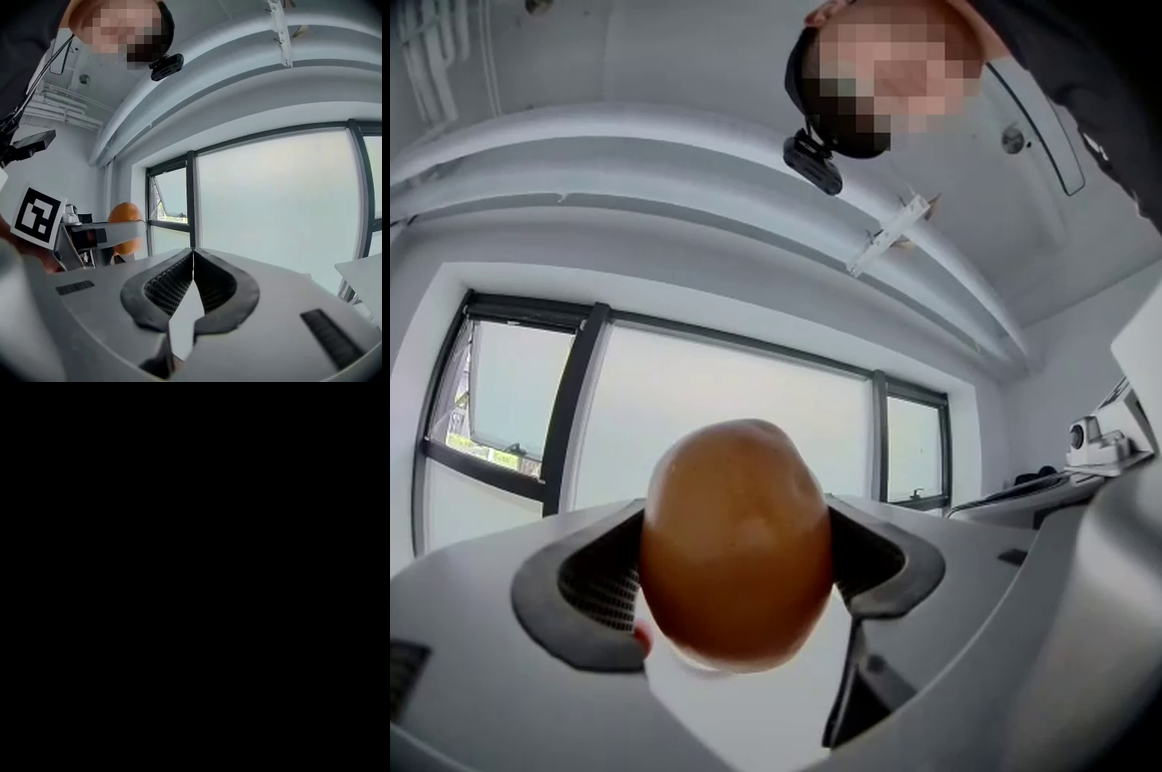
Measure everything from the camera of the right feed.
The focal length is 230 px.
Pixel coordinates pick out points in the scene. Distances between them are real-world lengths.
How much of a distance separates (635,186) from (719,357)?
0.82 meters

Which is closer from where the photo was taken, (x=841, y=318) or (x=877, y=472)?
(x=841, y=318)

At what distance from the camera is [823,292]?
1.07 metres

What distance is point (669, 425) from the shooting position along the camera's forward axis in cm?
94.1

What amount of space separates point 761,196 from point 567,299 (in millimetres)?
966

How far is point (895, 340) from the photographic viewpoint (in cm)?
122.5

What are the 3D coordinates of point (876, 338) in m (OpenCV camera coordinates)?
(0.521, -0.243, 1.147)

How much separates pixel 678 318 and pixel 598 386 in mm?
487

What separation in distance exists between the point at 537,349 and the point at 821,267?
1426 millimetres

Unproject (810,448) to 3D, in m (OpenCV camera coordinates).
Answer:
(0.197, 0.341, 1.231)

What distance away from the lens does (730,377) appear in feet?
3.68

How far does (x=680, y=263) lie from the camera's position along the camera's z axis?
78.4 cm

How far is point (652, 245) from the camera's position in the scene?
74.8 centimetres

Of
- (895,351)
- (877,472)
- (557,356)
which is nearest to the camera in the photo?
(557,356)

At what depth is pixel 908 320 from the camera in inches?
51.27

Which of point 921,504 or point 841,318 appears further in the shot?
point 921,504

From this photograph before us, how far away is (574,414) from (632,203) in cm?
87.0

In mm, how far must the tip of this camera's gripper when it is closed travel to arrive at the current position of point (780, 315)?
909

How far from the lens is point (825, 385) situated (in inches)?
54.18

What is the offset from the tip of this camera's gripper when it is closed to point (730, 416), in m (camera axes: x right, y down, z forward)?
(-0.209, 0.096, 0.964)

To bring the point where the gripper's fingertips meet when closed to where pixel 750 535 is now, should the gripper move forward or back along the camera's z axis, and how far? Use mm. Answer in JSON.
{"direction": "back", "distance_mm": 51}

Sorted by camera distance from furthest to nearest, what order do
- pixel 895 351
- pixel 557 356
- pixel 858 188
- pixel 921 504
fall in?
pixel 921 504 → pixel 895 351 → pixel 557 356 → pixel 858 188

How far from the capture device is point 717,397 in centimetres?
107.1

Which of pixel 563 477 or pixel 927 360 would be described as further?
pixel 927 360

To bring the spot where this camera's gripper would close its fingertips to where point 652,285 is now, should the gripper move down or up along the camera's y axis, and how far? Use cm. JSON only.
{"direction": "up", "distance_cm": 44.4}

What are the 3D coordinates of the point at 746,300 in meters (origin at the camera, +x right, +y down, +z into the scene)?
(-0.111, -0.340, 0.868)

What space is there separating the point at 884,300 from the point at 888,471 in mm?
990
